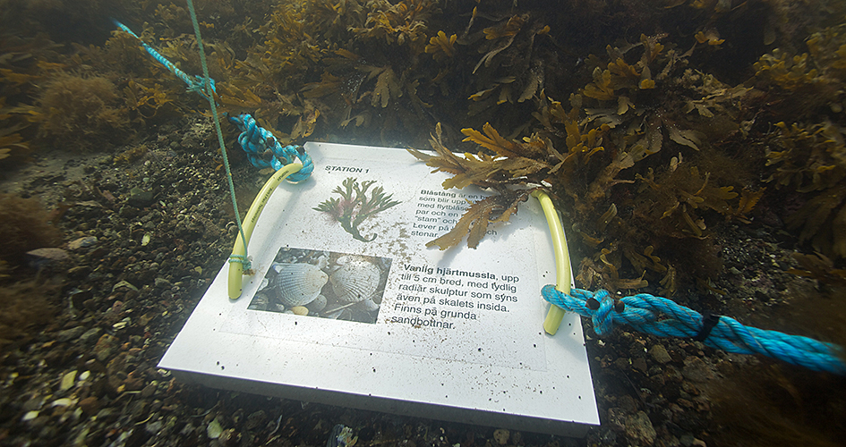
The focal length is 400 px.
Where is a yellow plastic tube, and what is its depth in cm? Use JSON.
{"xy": [559, 259], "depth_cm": 40.4}
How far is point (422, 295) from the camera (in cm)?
40.1
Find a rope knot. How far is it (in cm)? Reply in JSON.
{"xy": [270, 148], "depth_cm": 52.8}
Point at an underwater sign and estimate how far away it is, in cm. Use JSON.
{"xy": [392, 304], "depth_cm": 39.7}
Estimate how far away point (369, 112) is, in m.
0.626
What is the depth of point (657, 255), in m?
0.451
